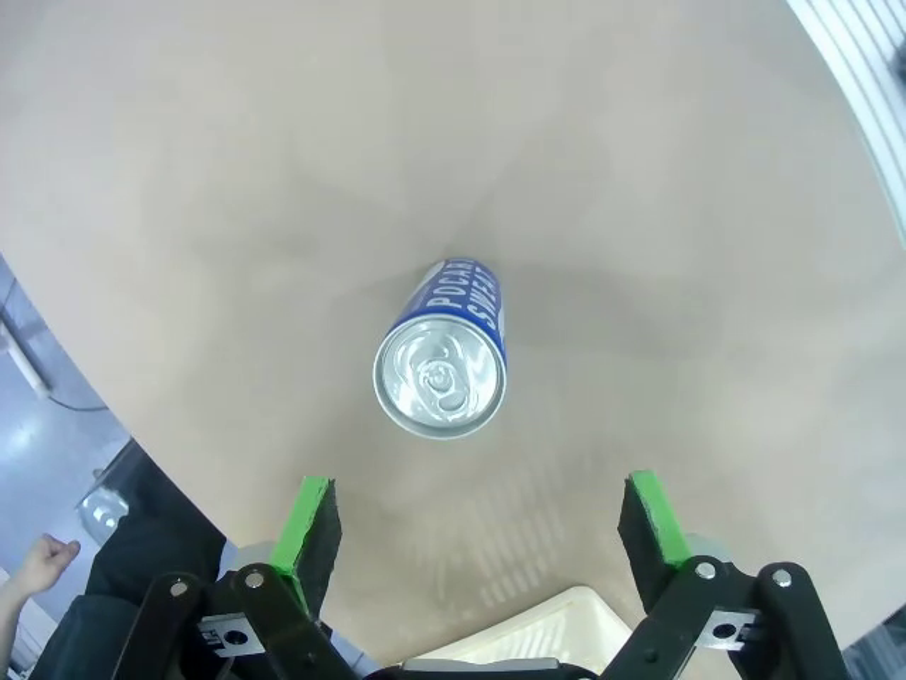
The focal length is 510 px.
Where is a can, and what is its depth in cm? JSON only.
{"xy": [442, 354], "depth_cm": 19.8}
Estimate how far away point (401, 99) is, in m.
0.281
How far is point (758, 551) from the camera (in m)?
0.373
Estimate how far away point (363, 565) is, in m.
0.402
